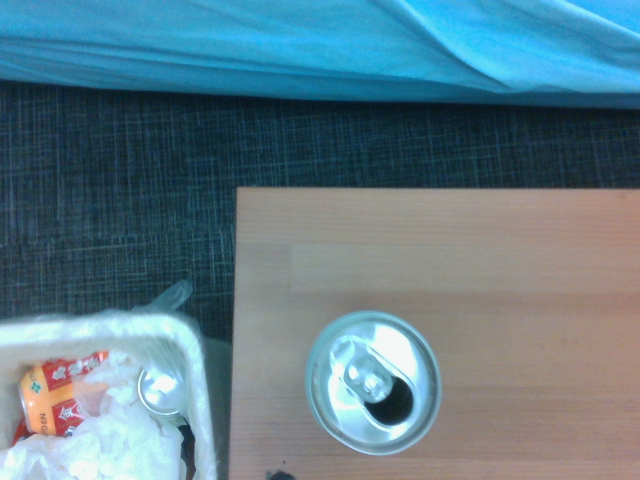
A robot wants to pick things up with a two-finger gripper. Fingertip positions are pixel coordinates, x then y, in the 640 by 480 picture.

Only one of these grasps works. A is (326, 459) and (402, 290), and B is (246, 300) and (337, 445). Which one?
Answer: A

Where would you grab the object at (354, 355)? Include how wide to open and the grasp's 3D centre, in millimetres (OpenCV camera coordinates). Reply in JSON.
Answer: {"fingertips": [[305, 434], [434, 319]], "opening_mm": 81, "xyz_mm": [24, 67, 286]}

